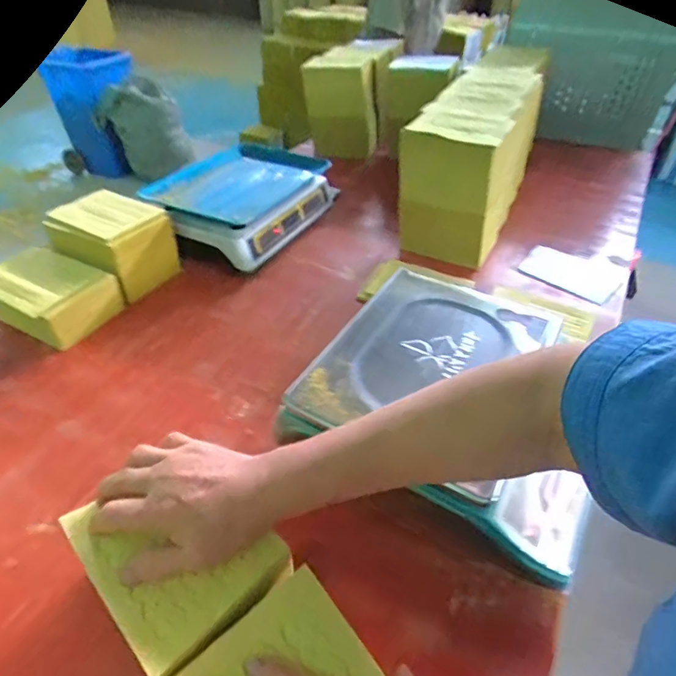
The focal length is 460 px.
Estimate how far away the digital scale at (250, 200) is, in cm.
91.7
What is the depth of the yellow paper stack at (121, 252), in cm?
77.6
